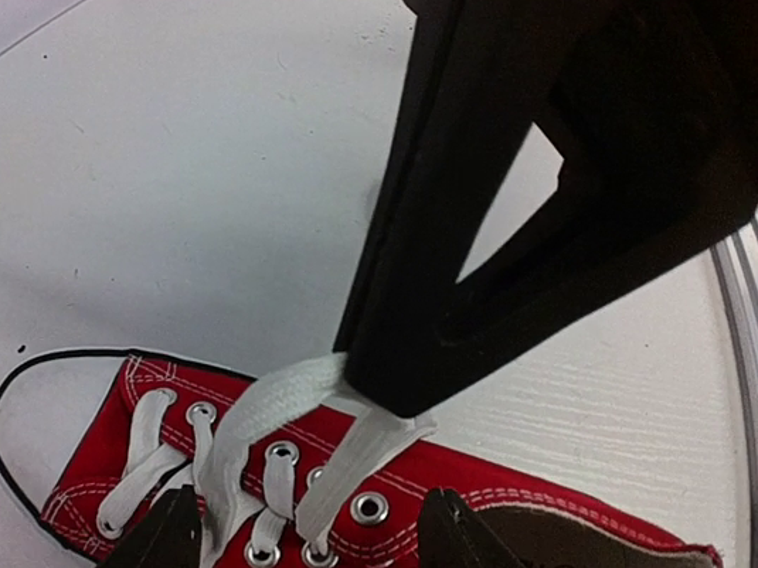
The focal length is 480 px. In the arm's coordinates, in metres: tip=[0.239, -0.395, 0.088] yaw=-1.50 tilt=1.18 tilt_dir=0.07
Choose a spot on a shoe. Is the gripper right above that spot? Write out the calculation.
Shoe: at (95, 429)
Spot straight below the gripper: (316, 528)
Gap right in the image: about -0.074 m
Gap up in the image: about 0.031 m
Image right, in the arm's axes = (cos(yaw), sin(yaw)) = (cos(-1.50), sin(-1.50)) = (0.071, -0.997)
Image up, in the arm's axes = (-sin(yaw), cos(yaw)) = (0.997, 0.071)
Move = gap right * image right + gap up * image up = -0.074 * (0.071, -0.997) + 0.031 * (0.997, 0.071) = (0.026, 0.076) m
New position = tip + move = (0.239, -0.395) + (0.026, 0.076) = (0.265, -0.319) m
Distance to move = sqrt(0.026^2 + 0.076^2) = 0.080 m
Lined up (within 0.02 m)? 0.080 >= 0.02, so no
